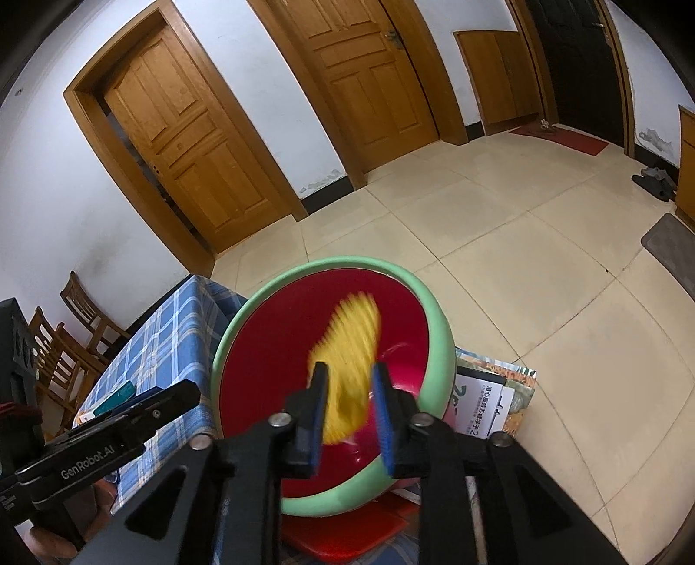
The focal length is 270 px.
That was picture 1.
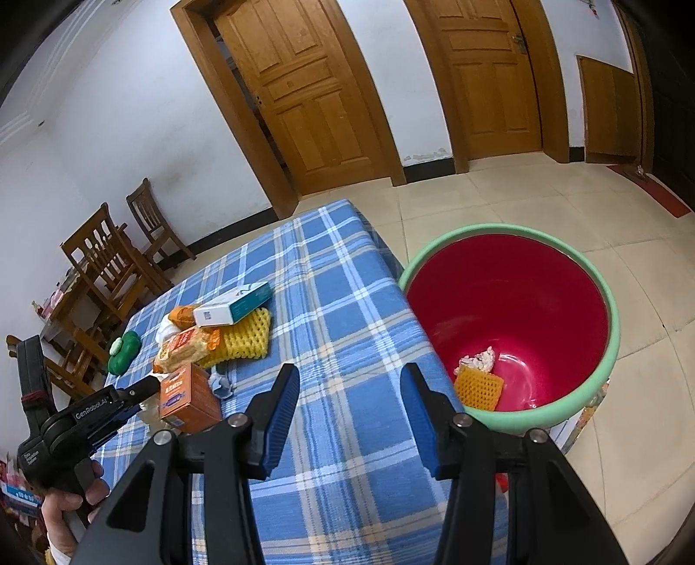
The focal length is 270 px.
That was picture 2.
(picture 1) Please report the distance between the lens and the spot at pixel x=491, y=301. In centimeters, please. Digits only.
76.7
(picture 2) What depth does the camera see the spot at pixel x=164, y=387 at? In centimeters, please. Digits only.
20.3
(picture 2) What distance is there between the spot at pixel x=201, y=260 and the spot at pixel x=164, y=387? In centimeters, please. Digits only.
221.8
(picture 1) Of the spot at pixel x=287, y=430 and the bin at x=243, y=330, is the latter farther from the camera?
Yep.
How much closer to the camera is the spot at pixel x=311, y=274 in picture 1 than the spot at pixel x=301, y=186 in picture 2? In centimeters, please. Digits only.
176.5
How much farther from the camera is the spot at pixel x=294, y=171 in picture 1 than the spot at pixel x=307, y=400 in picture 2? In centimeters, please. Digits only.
133.6
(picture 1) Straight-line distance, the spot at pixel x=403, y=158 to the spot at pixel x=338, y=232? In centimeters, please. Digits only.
93.9
